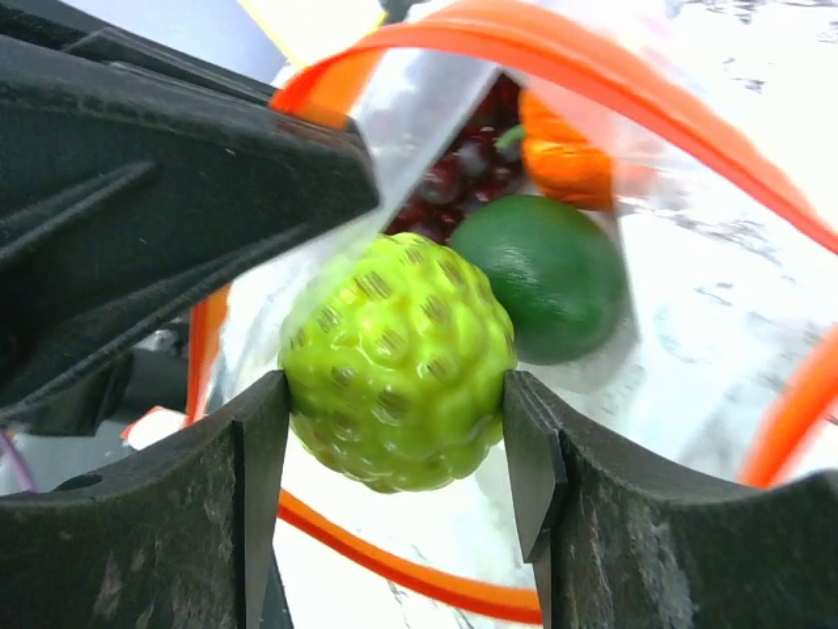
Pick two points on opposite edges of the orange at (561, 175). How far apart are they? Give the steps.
Actual span ~ 2.7 cm
Endpoints: (549, 196), (585, 139)
Span in the image = sqrt((585 - 549)**2 + (196 - 139)**2) = 67 px
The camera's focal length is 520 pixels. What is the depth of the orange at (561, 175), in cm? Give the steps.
Depth = focal length * actual span / span in the image = 520 * 2.7 / 67 = 21.0 cm
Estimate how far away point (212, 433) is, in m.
0.10
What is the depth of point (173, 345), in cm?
45.5
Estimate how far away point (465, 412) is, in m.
0.13
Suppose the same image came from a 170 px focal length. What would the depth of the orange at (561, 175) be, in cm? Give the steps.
Depth = focal length * actual span / span in the image = 170 * 2.7 / 67 = 6.9 cm
